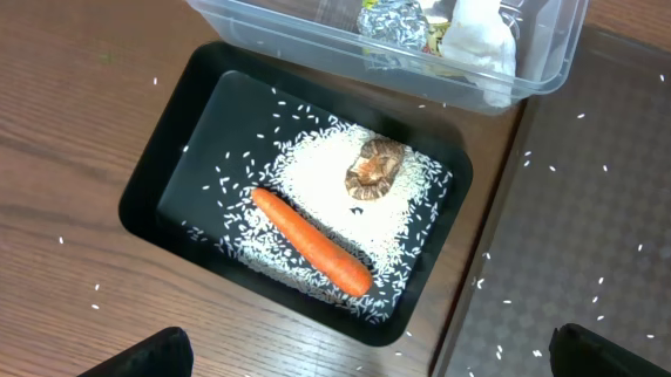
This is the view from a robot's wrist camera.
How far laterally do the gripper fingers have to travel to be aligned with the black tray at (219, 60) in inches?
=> 6 left
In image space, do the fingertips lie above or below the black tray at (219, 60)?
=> below
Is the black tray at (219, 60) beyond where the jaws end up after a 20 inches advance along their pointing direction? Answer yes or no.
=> no
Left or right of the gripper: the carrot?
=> left
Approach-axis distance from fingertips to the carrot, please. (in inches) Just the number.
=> 8
